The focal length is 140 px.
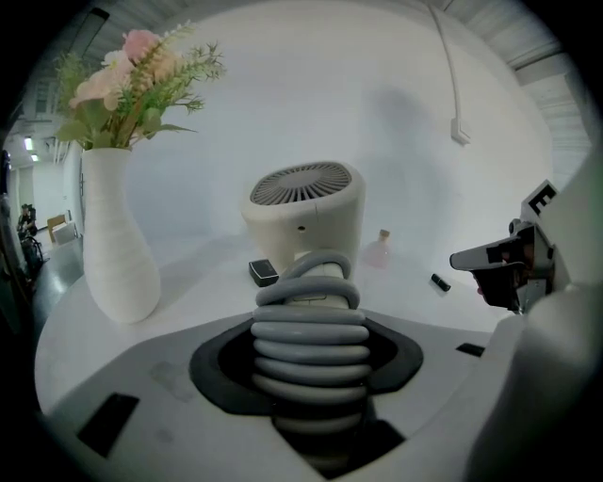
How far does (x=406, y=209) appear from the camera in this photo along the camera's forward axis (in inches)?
16.95

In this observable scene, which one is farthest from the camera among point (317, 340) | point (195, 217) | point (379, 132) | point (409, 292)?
point (195, 217)

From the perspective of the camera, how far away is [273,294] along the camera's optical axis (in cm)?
7.3

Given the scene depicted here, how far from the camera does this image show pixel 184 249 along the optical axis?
0.939 feet

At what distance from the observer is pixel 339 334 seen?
0.206 ft

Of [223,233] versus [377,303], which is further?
[223,233]

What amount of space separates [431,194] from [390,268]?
32.2 centimetres

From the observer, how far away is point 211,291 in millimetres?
195

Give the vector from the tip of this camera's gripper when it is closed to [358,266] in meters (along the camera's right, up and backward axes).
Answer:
(0.143, -0.019, -0.265)

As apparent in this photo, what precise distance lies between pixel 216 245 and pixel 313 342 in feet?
1.236

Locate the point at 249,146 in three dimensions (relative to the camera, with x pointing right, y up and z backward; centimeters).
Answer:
(-18.5, 32.2, -41.5)

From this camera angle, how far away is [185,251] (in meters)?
0.279

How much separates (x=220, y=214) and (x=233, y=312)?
0.447 meters

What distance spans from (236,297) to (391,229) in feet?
1.660

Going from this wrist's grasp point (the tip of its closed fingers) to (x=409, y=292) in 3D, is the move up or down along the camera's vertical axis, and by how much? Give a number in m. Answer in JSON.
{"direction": "down", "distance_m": 0.070}

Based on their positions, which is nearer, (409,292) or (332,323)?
(332,323)

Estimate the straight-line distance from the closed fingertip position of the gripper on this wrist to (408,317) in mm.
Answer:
223

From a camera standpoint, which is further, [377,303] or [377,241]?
[377,241]

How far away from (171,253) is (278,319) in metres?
0.344

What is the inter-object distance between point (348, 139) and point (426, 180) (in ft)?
1.023

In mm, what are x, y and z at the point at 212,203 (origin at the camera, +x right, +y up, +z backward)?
(-354, 144, -489)

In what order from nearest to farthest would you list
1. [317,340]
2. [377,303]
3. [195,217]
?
[317,340] → [377,303] → [195,217]

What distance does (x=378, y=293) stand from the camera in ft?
0.887

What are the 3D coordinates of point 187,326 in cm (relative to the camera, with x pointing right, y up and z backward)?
(-14.0, -10.4, -12.9)

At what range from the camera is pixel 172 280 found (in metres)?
0.188

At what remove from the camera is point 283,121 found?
0.382m

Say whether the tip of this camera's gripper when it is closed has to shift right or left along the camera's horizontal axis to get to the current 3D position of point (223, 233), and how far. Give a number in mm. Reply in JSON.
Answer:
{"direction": "left", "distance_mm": 327}
